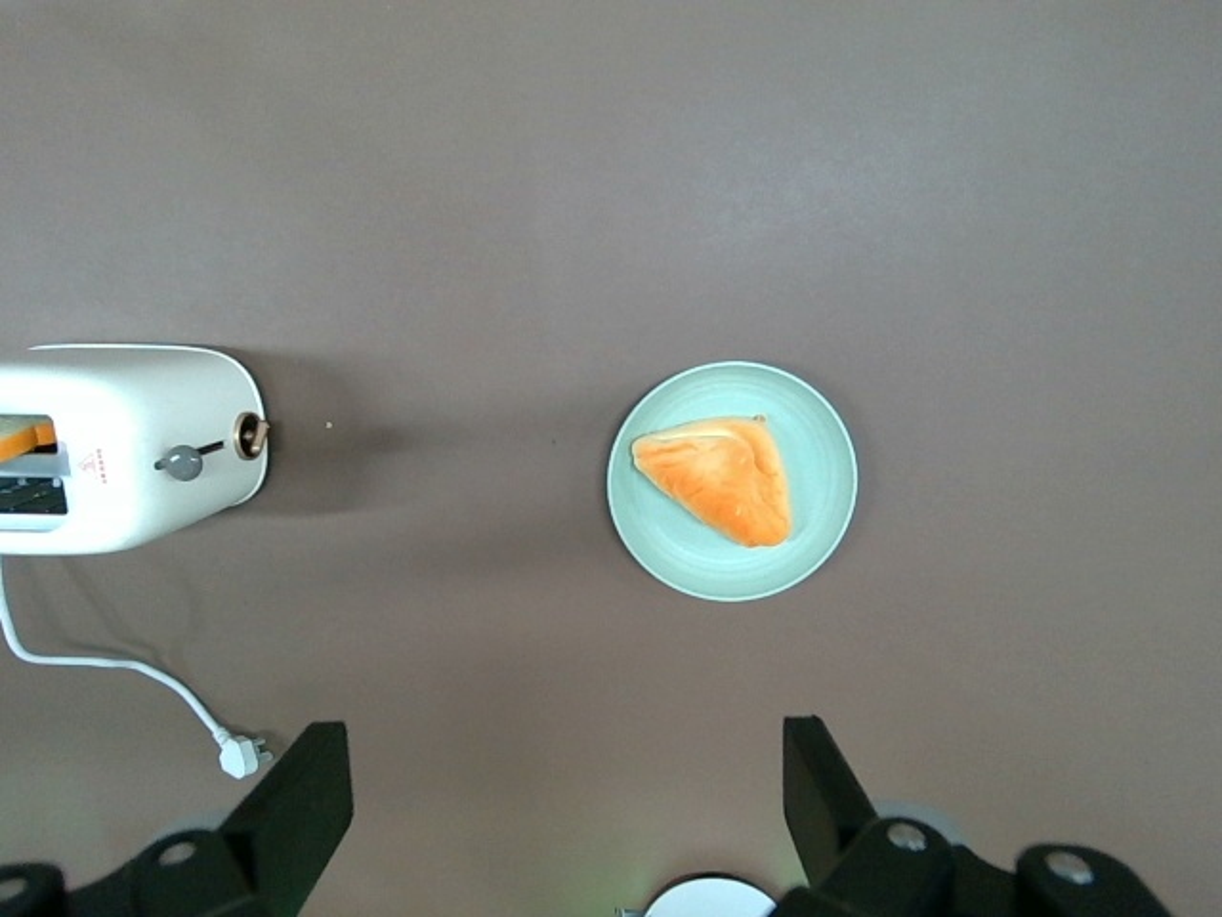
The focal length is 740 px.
Tell me the width of the plate near column 694, row 558 in the real world. The true width of the plate near column 694, row 558 is 8 inches.
